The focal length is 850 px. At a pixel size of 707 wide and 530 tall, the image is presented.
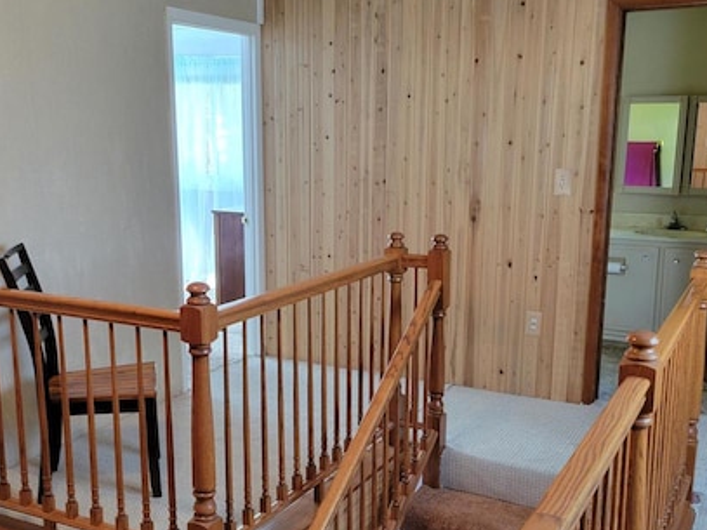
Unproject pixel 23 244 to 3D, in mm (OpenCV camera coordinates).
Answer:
(-1396, -86, 3598)

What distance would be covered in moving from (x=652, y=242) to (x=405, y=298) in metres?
1.81

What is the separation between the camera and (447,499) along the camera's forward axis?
11.3 feet

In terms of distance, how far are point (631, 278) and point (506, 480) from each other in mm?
2592

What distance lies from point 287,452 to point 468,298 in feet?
4.75

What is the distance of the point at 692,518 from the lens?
3037 millimetres

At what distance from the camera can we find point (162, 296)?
14.4 feet

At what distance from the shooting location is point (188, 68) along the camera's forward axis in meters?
6.35

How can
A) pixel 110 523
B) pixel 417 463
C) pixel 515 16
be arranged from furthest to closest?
pixel 515 16 > pixel 417 463 > pixel 110 523

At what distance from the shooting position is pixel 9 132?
353 centimetres

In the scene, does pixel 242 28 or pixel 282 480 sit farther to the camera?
pixel 242 28

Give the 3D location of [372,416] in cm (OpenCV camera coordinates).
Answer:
(6, 51, 282)

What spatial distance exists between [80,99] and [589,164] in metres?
2.41

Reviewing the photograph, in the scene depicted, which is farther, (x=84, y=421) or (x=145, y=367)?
(x=84, y=421)

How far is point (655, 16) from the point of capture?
561cm

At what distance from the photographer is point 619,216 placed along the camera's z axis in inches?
235

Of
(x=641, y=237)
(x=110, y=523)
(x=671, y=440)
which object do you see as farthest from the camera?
(x=641, y=237)

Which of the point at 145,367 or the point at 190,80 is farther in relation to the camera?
the point at 190,80

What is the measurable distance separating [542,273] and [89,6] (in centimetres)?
251

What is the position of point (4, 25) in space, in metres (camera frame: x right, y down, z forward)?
(-1.41, -0.97, 3.50)

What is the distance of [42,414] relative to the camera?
2881 mm

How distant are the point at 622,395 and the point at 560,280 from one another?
104 inches

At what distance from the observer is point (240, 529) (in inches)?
111
